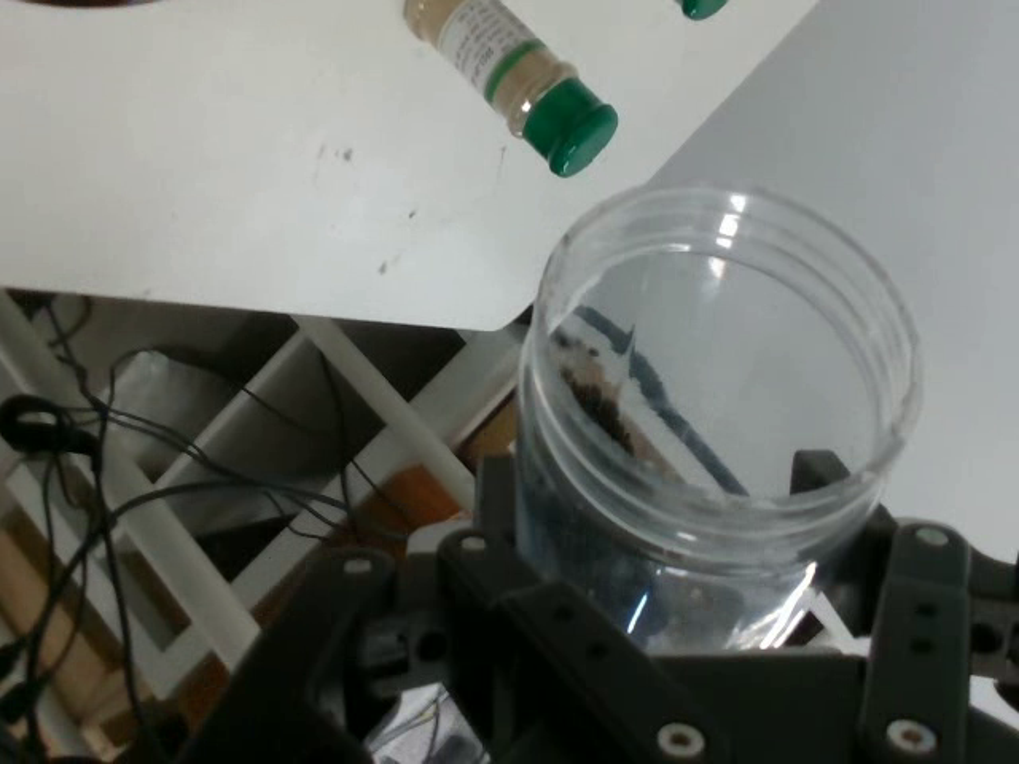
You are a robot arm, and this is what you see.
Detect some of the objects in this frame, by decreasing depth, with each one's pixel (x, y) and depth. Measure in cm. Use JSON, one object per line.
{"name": "white metal rack", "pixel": [424, 428], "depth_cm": 121.3}
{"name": "spice bottle", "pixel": [542, 97], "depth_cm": 39.4}

